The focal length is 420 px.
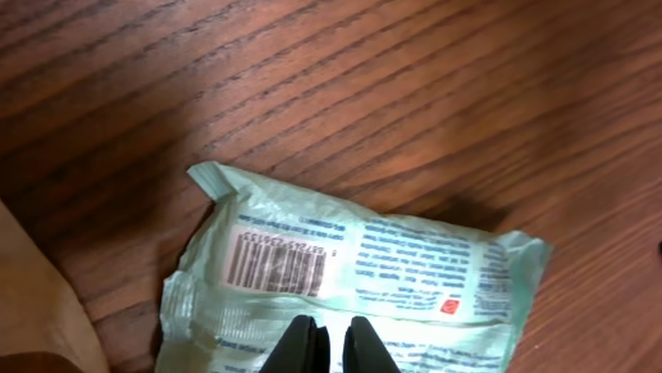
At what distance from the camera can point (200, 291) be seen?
0.105 metres

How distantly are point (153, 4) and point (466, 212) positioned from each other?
0.123 m

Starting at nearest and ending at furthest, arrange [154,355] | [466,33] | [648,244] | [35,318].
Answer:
[35,318] → [154,355] → [466,33] → [648,244]

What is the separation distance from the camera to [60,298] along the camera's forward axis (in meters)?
0.104

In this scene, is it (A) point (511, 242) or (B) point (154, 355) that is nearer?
(B) point (154, 355)

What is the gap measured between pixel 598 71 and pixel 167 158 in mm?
169

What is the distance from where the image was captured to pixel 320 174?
0.129 metres

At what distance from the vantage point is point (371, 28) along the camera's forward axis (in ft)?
0.411

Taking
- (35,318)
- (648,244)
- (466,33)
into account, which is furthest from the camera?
(648,244)

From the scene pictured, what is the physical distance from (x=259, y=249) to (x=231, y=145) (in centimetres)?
3.1

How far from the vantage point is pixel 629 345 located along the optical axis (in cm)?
22.8

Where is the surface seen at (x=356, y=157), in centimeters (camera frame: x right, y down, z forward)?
(0.8, -0.9, 13.3)

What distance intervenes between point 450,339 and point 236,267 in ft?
0.236

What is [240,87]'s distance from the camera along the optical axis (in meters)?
0.113

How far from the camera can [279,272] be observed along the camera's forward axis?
0.106 m

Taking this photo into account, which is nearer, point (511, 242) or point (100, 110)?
point (100, 110)

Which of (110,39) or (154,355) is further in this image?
(154,355)

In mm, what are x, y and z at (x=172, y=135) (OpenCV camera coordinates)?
(-42, -13, 109)

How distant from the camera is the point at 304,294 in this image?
0.109 metres

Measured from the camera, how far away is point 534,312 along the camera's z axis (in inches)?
7.38

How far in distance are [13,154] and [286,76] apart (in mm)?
70

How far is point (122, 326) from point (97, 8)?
0.082 meters

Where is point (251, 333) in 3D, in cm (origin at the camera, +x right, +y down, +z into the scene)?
(-2.0, 3.7, 10.4)
